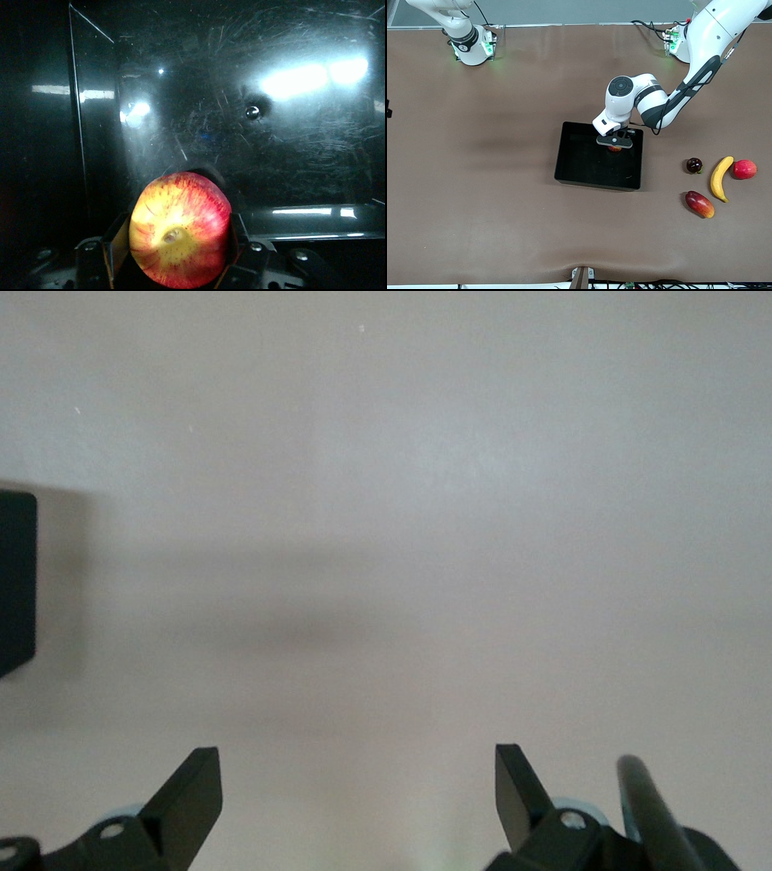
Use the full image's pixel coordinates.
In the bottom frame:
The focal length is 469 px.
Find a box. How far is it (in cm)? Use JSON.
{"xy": [13, 582], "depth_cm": 55.5}
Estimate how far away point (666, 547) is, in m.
0.603
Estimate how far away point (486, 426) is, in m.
0.573
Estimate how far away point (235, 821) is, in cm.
67.7
